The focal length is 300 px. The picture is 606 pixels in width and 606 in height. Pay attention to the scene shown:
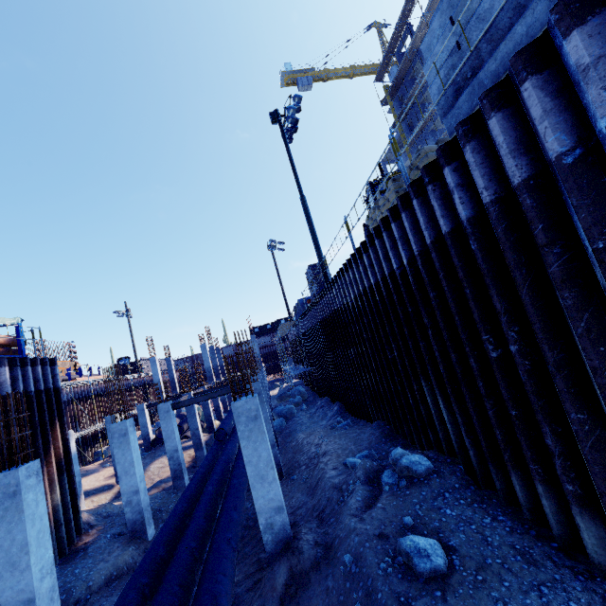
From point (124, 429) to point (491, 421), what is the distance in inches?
460

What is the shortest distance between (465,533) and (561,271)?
4.43 m

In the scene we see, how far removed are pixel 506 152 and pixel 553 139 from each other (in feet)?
1.89

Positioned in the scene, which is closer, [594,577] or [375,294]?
[594,577]

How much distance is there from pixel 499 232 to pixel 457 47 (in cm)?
316

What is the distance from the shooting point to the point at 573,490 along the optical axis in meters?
4.00

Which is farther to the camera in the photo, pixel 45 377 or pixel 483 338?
pixel 45 377

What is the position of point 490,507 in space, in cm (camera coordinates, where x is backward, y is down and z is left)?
(-539, 363, -333)

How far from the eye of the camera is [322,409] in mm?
19344

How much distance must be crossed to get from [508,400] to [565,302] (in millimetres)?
1941

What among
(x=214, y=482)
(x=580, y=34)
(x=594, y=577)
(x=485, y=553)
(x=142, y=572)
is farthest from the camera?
(x=214, y=482)

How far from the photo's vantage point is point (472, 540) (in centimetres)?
482

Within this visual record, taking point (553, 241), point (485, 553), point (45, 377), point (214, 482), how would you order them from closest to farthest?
1. point (553, 241)
2. point (485, 553)
3. point (214, 482)
4. point (45, 377)

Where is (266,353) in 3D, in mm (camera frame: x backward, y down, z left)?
(-60969, 10193, 7335)

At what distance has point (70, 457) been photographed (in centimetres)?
1198

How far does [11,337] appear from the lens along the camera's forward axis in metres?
11.1

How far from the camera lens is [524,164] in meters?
3.58

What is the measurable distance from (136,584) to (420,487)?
6011mm

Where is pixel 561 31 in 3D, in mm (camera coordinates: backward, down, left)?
(-2855, -2557, -2441)

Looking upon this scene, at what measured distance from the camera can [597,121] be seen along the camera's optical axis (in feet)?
9.21

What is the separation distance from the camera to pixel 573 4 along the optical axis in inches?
108

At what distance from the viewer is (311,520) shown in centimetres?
767
